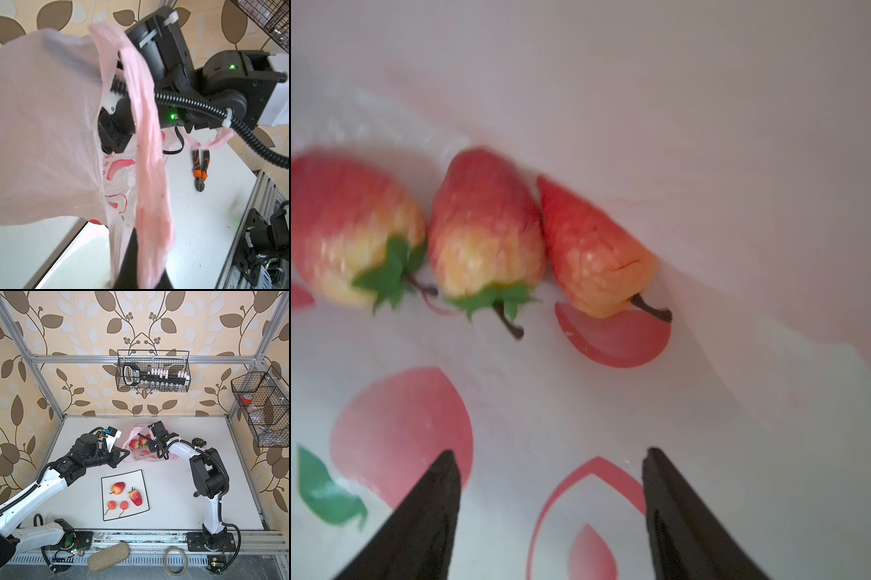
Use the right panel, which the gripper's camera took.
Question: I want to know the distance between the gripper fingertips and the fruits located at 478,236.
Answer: roughly 0.102 meters

